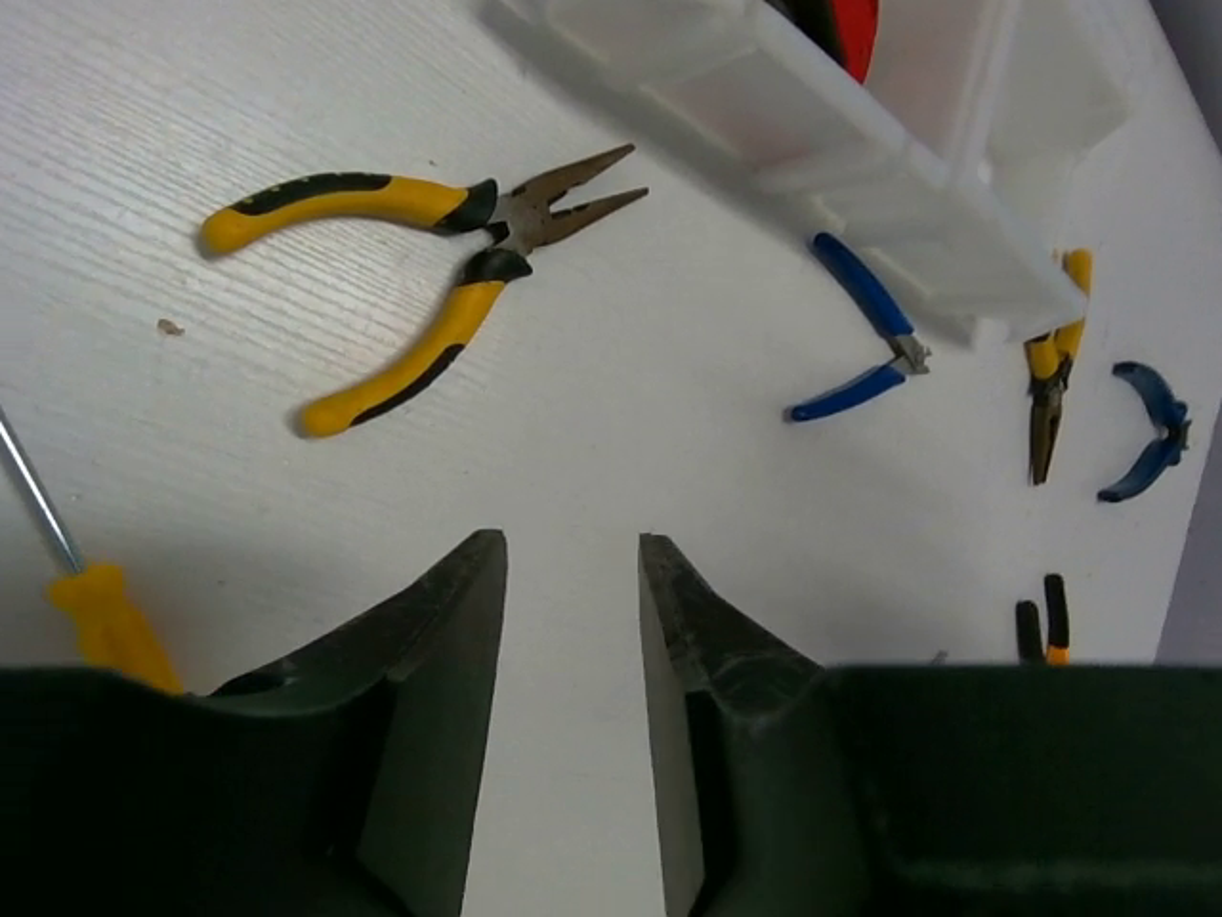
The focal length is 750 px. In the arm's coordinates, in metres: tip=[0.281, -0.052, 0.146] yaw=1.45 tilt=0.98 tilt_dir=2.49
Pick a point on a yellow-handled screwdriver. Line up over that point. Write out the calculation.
Yellow-handled screwdriver: pixel (117, 639)
Spot straight below the gripper: (350, 489)
Offset right in the picture: about -0.070 m
Offset up in the picture: about -0.037 m
Picture right, in the arm's axes = (cos(yaw), sin(yaw)) = (cos(1.45), sin(1.45)) = (0.121, 0.993)
Picture up, in the arm's axes = (-sin(yaw), cos(yaw)) = (-0.993, 0.121)
Move = offset right * picture right + offset up * picture up = -0.070 * (0.121, 0.993) + (-0.037) * (-0.993, 0.121) = (0.028, -0.074) m
Goal = tip + move = (0.281, -0.052) + (0.028, -0.074) = (0.309, -0.126) m
Length of the move = sqrt(0.028^2 + (-0.074)^2) = 0.079 m
Lined up before moving (within 0.02 m)? 0.079 >= 0.02, so no
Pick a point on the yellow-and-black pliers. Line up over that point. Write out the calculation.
Yellow-and-black pliers: pixel (520, 220)
Spot straight below the gripper: (350, 489)
Offset right in the picture: about 0.059 m
Offset up in the picture: about 0.095 m
Picture right, in the arm's axes = (cos(yaw), sin(yaw)) = (cos(1.45), sin(1.45)) = (0.121, 0.993)
Picture up, in the arm's axes = (-sin(yaw), cos(yaw)) = (-0.993, 0.121)
Move = offset right * picture right + offset up * picture up = 0.059 * (0.121, 0.993) + 0.095 * (-0.993, 0.121) = (-0.087, 0.070) m
Goal = tip + move = (0.281, -0.052) + (-0.087, 0.070) = (0.194, 0.018) m
Length of the move = sqrt((-0.087)^2 + 0.070^2) = 0.112 m
Lined up before moving (within 0.02 m)? 0.112 >= 0.02, so no
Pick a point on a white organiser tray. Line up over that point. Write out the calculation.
White organiser tray: pixel (936, 167)
Spot straight below the gripper: (350, 489)
Offset right in the picture: about 0.202 m
Offset up in the picture: about 0.121 m
Picture right, in the arm's axes = (cos(yaw), sin(yaw)) = (cos(1.45), sin(1.45)) = (0.121, 0.993)
Picture up, in the arm's axes = (-sin(yaw), cos(yaw)) = (-0.993, 0.121)
Move = offset right * picture right + offset up * picture up = 0.202 * (0.121, 0.993) + 0.121 * (-0.993, 0.121) = (-0.096, 0.215) m
Goal = tip + move = (0.281, -0.052) + (-0.096, 0.215) = (0.185, 0.163) m
Length of the move = sqrt((-0.096)^2 + 0.215^2) = 0.235 m
Lined up before moving (within 0.02 m)? 0.235 >= 0.02, so no
